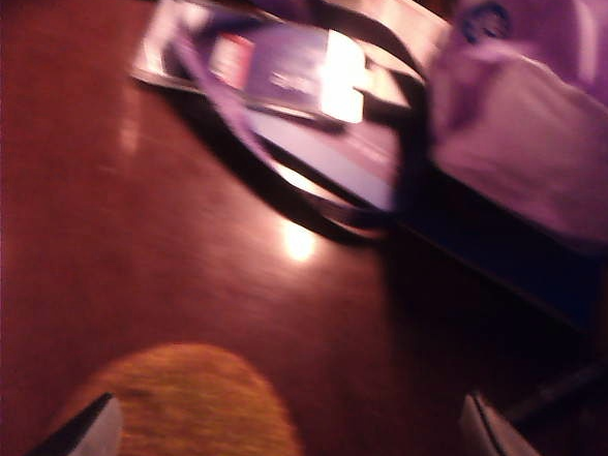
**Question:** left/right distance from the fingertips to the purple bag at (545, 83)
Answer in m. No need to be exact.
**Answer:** 0.08 m to the right

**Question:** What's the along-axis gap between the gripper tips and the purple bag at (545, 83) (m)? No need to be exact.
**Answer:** approximately 0.11 m

